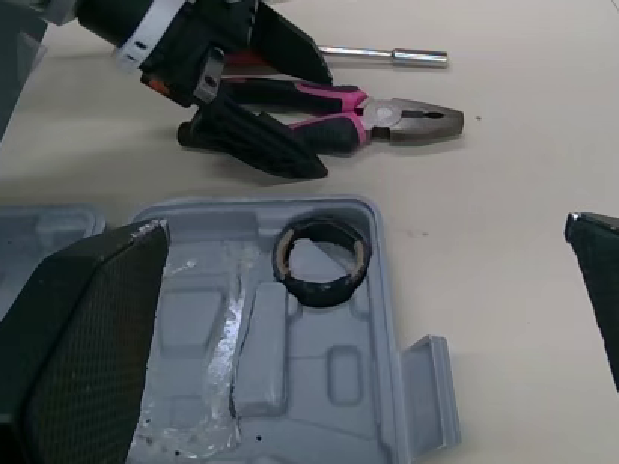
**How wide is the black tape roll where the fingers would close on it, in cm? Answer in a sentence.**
The black tape roll measures 4.4 cm across.

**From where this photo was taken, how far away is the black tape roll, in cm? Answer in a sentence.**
The distance from the camera to the black tape roll is 27.9 cm.

